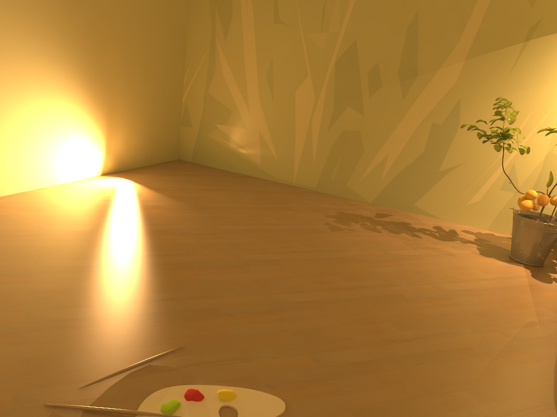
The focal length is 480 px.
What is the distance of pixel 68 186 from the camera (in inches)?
111

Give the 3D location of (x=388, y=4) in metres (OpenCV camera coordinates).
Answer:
(0.70, -1.31, 3.09)

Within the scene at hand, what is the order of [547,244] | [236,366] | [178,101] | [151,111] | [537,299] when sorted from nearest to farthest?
[236,366]
[537,299]
[547,244]
[151,111]
[178,101]

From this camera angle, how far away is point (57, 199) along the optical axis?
2.57 m

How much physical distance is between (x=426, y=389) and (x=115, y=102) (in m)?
2.57

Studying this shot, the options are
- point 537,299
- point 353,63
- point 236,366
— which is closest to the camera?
point 236,366

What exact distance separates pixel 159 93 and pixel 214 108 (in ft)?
1.41

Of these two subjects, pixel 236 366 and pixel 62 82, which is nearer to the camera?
pixel 236 366

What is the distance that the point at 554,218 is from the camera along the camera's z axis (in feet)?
8.71

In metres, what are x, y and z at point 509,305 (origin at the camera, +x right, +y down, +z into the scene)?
(0.98, 0.41, 2.05)

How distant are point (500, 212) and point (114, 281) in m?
2.44

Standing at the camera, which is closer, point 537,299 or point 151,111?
point 537,299

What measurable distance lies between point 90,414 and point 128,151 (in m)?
2.47

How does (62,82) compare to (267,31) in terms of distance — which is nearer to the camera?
(62,82)

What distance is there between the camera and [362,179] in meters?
3.40

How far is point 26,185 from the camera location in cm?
263

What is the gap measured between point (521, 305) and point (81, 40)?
8.69 ft

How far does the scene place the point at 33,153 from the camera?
2.62 m

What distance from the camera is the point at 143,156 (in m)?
3.52

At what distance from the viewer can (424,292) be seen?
6.76 feet

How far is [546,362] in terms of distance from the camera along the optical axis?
1637 millimetres

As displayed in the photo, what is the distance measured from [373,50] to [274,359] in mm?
2389

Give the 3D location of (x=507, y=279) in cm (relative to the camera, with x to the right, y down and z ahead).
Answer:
(111, 35, 234)
